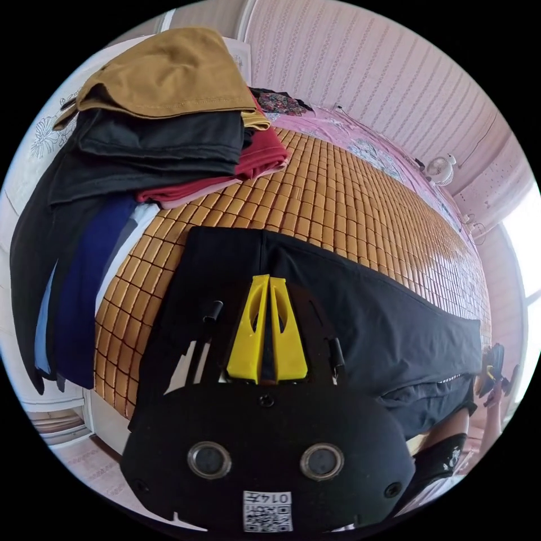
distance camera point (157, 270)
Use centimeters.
18.9
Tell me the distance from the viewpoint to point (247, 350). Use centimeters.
6.7
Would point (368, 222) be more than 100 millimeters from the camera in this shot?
yep
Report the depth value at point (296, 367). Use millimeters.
62
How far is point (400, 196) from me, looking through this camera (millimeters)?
407
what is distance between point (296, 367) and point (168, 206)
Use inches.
11.3
